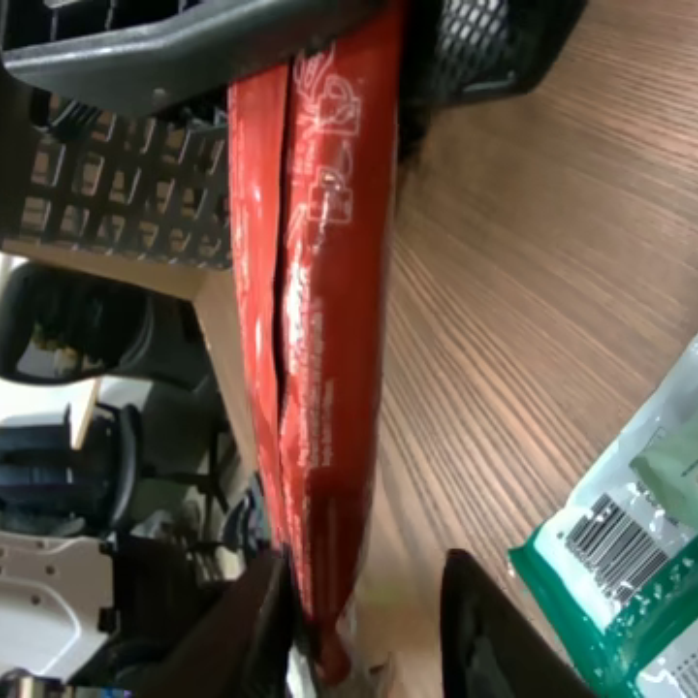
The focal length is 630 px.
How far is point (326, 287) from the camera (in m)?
0.069
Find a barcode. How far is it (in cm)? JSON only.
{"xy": [615, 549], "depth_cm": 25.5}
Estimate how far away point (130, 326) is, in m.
1.546
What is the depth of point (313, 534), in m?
0.079
